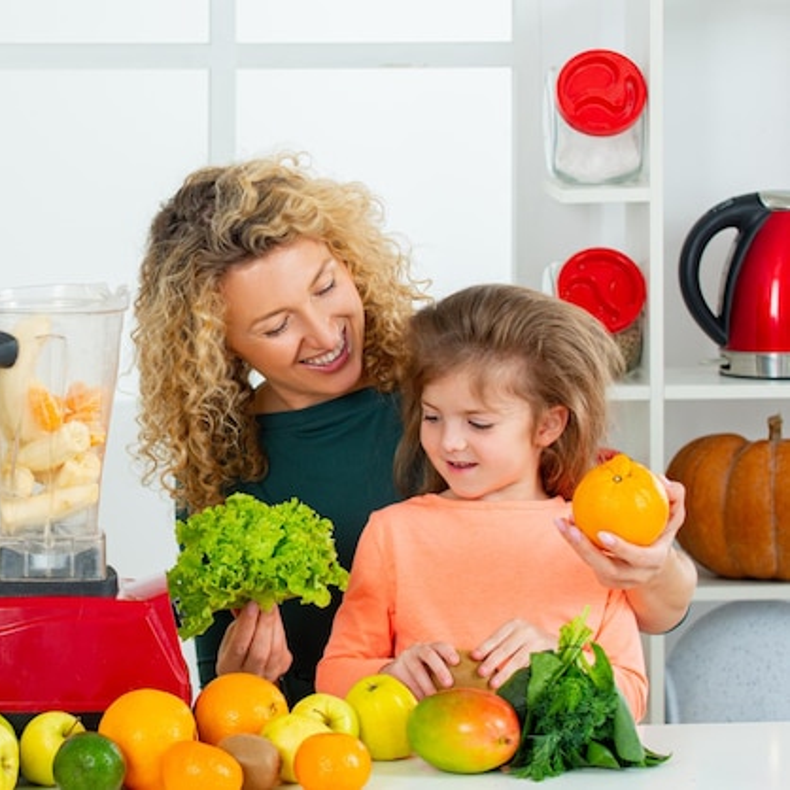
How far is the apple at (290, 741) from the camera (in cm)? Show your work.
Opposite edges: (317, 718), (279, 777)
Physical size ≈ 5.8 cm
Size in the image = √((317 - 279)² + (777 - 718)²) = 70 px
Focal length ≈ 2770 px
Depth = focal length × physical size / size in the image = 2770 × 5.8 / 70 = 229.5 cm
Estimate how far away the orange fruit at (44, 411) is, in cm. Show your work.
Opposite edges: (44, 387), (44, 431)
Physical size ≈ 3.8 cm
Size in the image = 431 - 387 = 44 px
Depth = focal length × physical size / size in the image = 2770 × 3.8 / 44 = 239.2 cm
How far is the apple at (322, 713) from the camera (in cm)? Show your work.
Opposite edges: (293, 707), (360, 736)
Physical size ≈ 6.1 cm
Size in the image = √((360 - 293)² + (736 - 707)²) = 73 px
Depth = focal length × physical size / size in the image = 2770 × 6.1 / 73 = 231.5 cm
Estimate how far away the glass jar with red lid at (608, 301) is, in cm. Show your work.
Opposite edges: (557, 267), (641, 360)
Physical size ≈ 17.7 cm
Size in the image = √((641 - 557)² + (360 - 267)²) = 125 px
Depth = focal length × physical size / size in the image = 2770 × 17.7 / 125 = 392.2 cm
